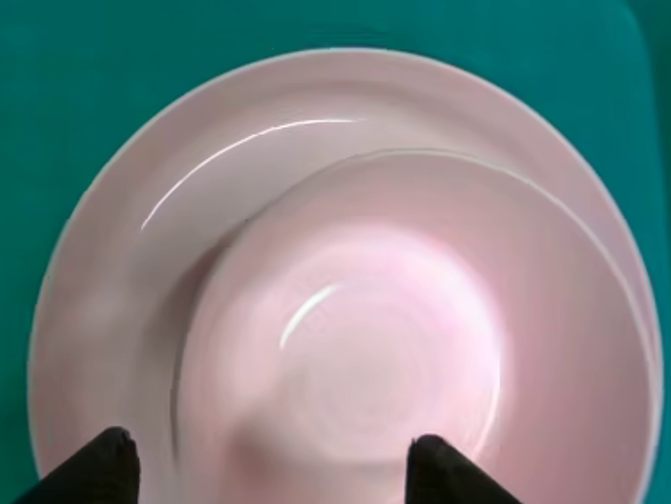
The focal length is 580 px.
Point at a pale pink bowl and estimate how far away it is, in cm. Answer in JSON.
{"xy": [417, 310], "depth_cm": 18.6}
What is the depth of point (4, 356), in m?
0.169
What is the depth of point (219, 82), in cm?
16.0
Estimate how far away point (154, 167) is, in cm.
16.3
